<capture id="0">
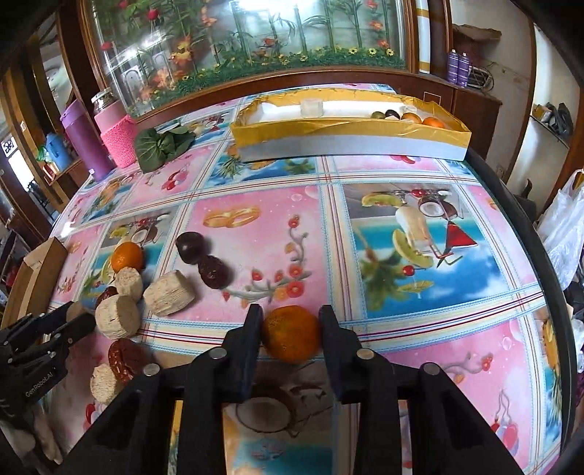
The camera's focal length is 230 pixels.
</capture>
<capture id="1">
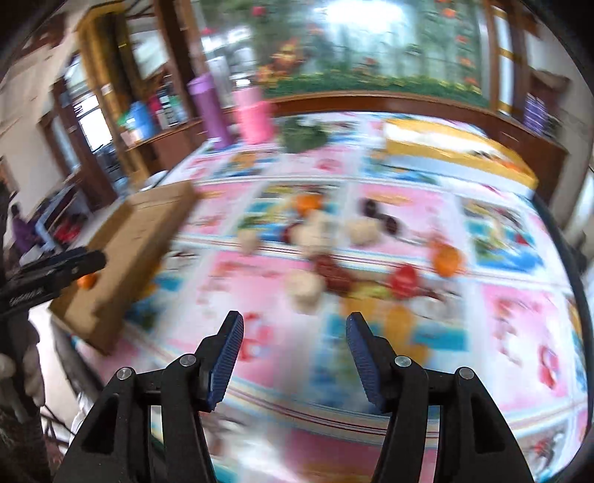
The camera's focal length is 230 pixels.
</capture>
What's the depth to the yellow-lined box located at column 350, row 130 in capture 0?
20.3 cm.
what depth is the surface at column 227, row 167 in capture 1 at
44.1 cm.
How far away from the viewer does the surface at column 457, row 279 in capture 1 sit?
17.9 cm.
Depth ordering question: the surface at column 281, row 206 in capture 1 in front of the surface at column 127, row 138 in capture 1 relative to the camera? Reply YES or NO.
YES.
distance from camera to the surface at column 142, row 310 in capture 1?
22.3 cm.
